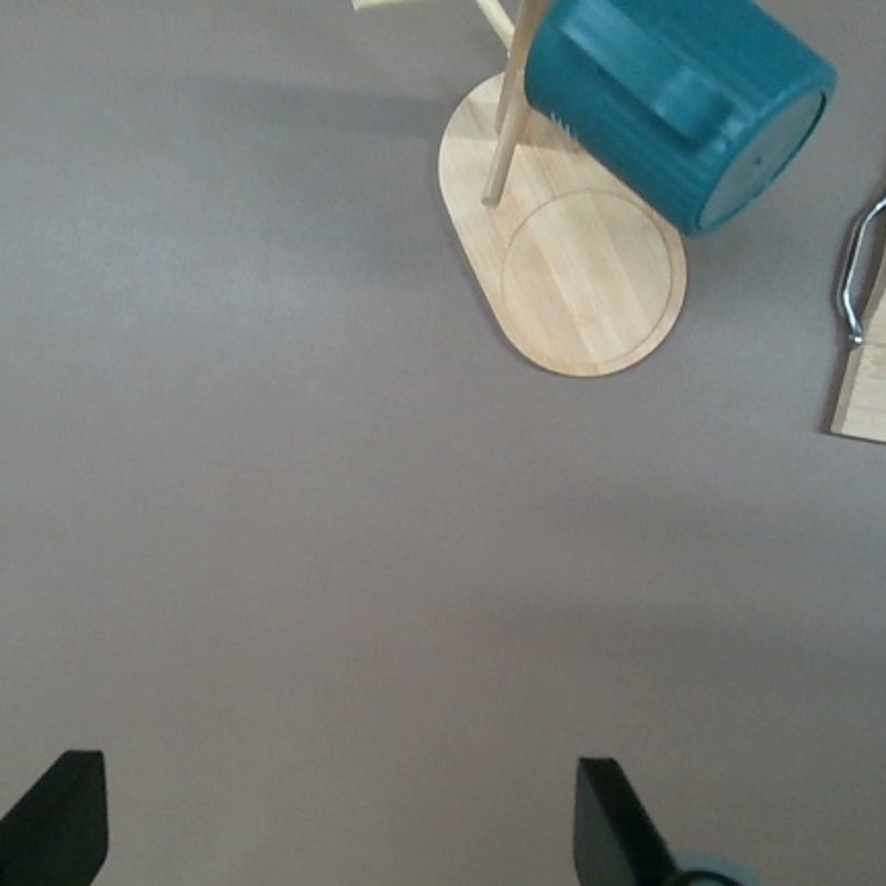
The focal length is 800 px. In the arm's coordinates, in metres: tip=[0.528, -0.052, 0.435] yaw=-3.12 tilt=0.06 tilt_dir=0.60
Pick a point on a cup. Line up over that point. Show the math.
Cup: pixel (677, 101)
Spot straight below the gripper: (409, 513)
Offset right in the image ~ 0.104 m
Offset up in the image ~ 0.183 m
Image right, in the arm's axes = (cos(yaw), sin(yaw)) = (cos(-3.12), sin(-3.12)) = (-1.000, -0.022)
Image up, in the arm's axes = (-sin(yaw), cos(yaw)) = (0.022, -1.000)
Move = offset right * image right + offset up * image up = 0.104 * (-1.000, -0.022) + 0.183 * (0.022, -1.000) = (-0.100, -0.185) m
Target = tip + move = (0.528, -0.052) + (-0.100, -0.185) = (0.428, -0.237) m
Length of the move = sqrt((-0.100)**2 + (-0.185)**2) = 0.210 m
Lined up before the move (within 0.02 m)? 0.210 >= 0.02, so no
